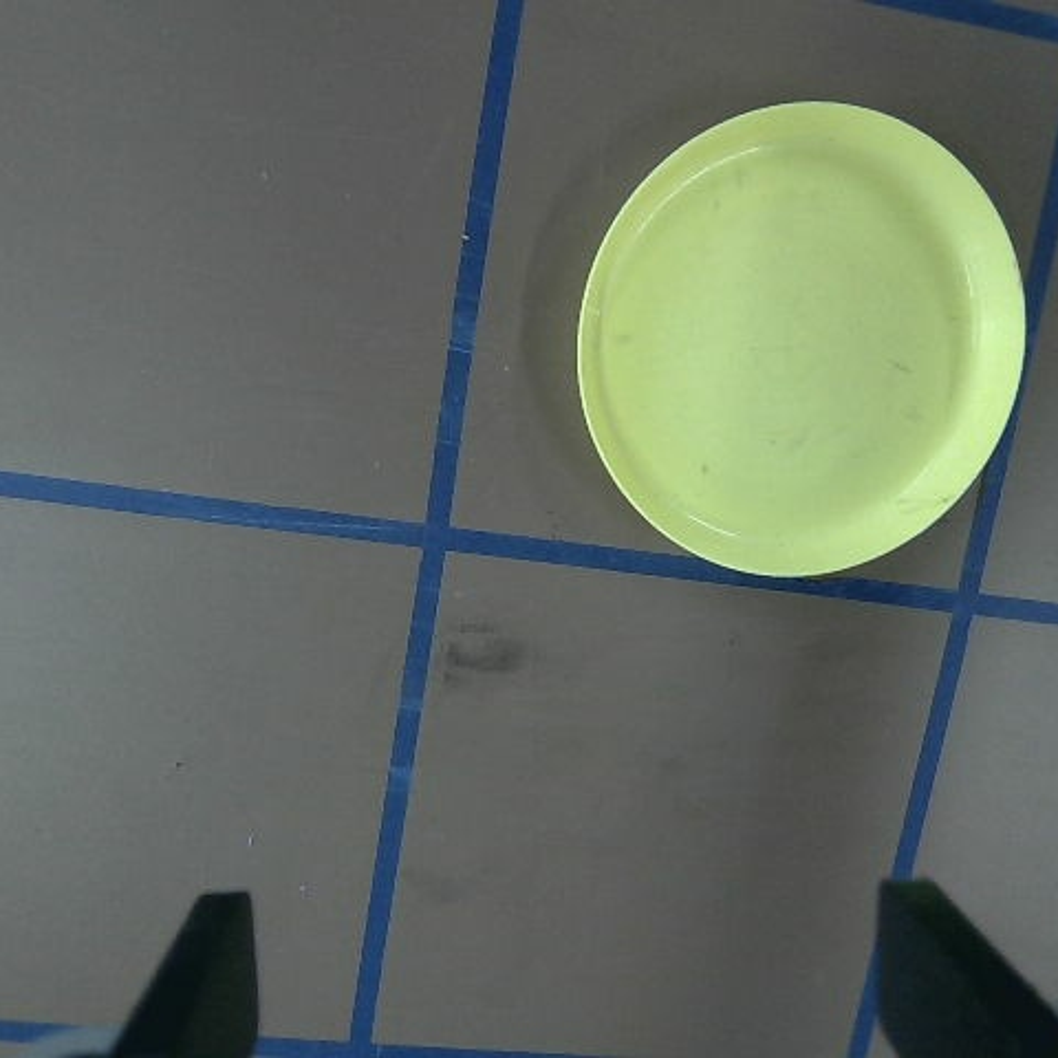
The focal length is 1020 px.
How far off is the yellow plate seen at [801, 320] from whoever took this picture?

416 mm

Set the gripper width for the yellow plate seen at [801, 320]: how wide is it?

183 mm

